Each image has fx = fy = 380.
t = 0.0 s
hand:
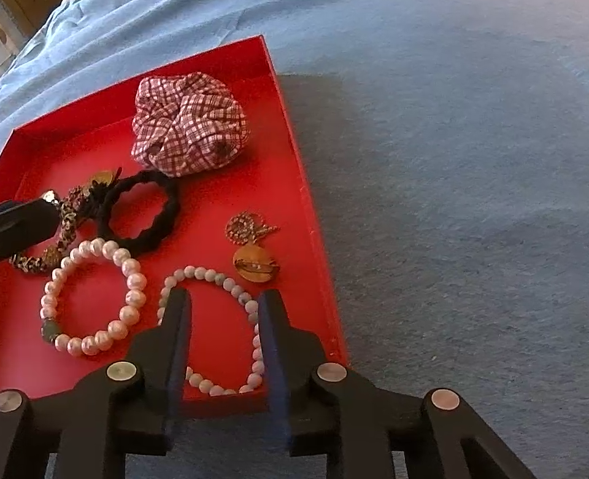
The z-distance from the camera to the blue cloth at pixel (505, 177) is 18 centimetres.
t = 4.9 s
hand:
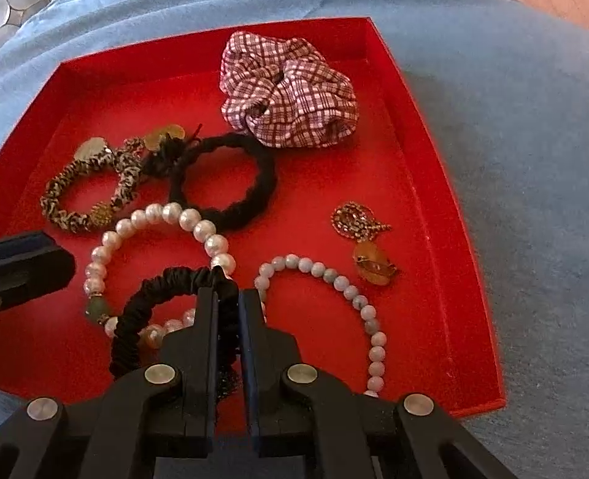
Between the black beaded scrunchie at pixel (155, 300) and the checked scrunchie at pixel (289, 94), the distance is 12 centimetres.
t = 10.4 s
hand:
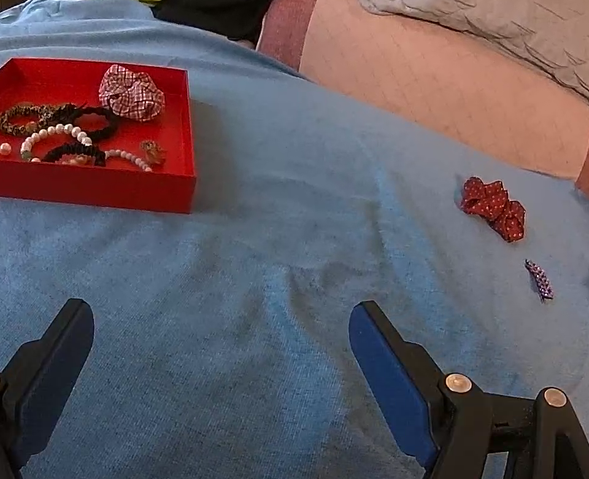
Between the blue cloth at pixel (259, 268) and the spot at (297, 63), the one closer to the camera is the blue cloth at pixel (259, 268).
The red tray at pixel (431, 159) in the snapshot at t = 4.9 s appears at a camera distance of 15 centimetres.
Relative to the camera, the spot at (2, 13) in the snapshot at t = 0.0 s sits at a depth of 64 centimetres.
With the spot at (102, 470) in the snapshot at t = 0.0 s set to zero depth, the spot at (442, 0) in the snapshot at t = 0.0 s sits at 25 centimetres.
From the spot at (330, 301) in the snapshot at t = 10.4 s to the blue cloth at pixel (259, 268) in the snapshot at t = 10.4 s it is 5 centimetres.
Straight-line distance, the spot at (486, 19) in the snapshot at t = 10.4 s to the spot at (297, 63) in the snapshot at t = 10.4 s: 39 centimetres.
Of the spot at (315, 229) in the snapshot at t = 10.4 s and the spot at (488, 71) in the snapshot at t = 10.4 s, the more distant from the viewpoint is the spot at (488, 71) in the snapshot at t = 10.4 s.
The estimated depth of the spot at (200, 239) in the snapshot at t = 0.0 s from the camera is 19 centimetres.
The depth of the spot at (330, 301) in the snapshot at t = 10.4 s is 26 centimetres.
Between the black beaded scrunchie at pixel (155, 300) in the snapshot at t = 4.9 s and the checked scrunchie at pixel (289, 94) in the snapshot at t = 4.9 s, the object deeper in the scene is the checked scrunchie.
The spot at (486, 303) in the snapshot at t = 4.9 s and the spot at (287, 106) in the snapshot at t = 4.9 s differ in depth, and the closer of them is the spot at (486, 303) in the snapshot at t = 4.9 s.
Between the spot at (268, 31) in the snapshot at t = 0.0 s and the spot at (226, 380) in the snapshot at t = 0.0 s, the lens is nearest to the spot at (226, 380) in the snapshot at t = 0.0 s.
